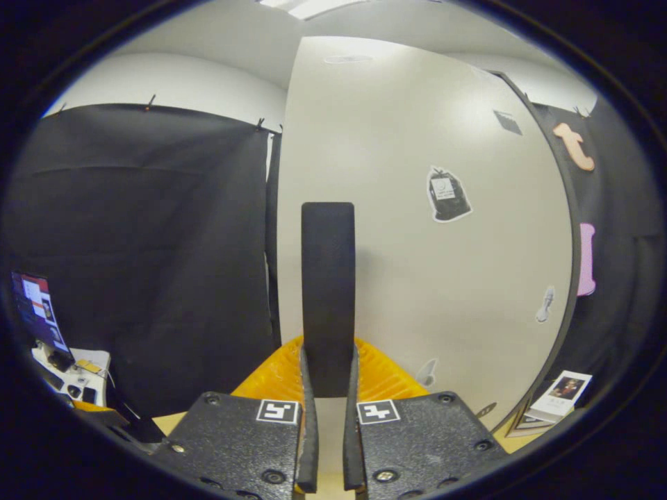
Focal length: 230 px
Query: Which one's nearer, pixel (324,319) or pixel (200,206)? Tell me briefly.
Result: That's pixel (324,319).
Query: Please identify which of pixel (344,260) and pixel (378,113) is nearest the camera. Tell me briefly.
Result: The closer one is pixel (344,260).
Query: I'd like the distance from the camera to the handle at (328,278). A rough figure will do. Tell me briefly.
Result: It's 121 millimetres away.
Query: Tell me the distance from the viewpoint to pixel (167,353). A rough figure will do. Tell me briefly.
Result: Its depth is about 480 millimetres.
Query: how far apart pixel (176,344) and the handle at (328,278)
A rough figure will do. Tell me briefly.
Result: That's roughly 705 millimetres.
